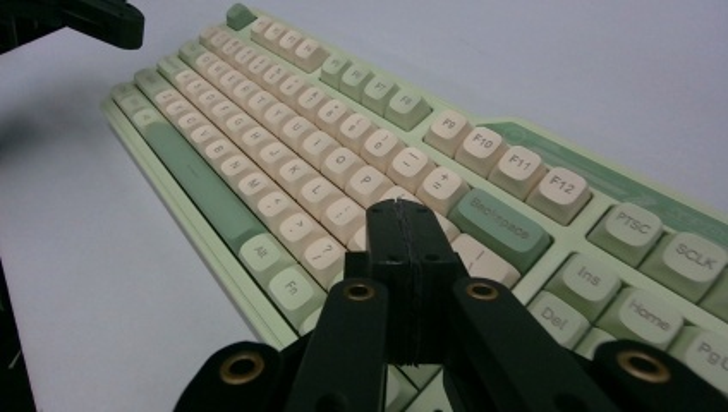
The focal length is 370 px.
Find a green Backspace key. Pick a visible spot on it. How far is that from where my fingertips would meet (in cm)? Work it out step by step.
Where the fingertips would meet: at (392, 227), depth ~ 11.2 cm
Green Backspace key: at (500, 225), depth ~ 14.2 cm
Ahead = object depth - fingertip depth = 14.2 - 11.2 = 3.0 cm
Right of the fingertips ~ 4.4 cm
Down from the fingertips ~ 0.1 cm
Straight-line distance = sqrt(ahead**2 + right**2 + down**2) = sqrt(3.0**2 + 4.4**2 + 0.1**2) = 5.3 cm
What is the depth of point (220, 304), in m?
0.179
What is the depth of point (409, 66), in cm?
27.1
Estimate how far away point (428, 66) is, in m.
0.268
